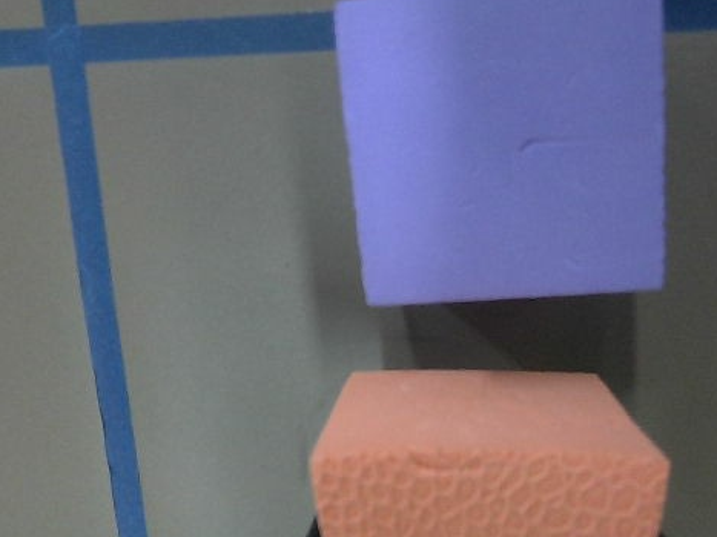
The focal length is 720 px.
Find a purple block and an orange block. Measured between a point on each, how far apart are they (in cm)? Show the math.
Purple block: pixel (507, 141), depth ≈ 13.8 cm
Orange block: pixel (492, 523), depth ≈ 12.4 cm
Gap across the image ≈ 7.0 cm
Depth gap = 13.8 - 12.4 = 1.4 cm
Total distance = √(gap across the image² + depth gap²) = √(7.0² + 1.4²) = 7.1 cm
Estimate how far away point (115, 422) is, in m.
0.224
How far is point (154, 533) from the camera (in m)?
0.234
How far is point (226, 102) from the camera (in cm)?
19.7
